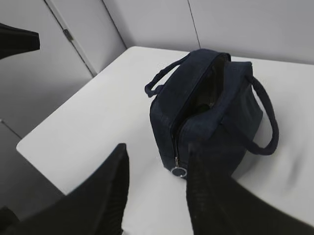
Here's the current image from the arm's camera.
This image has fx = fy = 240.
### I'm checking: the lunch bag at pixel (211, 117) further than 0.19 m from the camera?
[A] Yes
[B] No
A

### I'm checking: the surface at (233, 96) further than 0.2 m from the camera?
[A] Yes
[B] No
A

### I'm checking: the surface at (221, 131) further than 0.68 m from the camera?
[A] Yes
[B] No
B

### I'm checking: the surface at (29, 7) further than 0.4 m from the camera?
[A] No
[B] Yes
B

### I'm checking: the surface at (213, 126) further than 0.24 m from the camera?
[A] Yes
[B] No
A

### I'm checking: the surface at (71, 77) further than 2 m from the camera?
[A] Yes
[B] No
B

